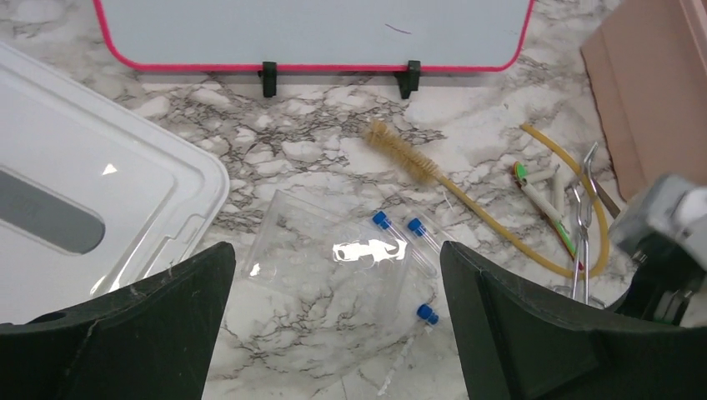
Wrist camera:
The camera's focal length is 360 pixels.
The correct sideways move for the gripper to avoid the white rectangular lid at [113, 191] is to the right.
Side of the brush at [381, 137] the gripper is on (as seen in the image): left
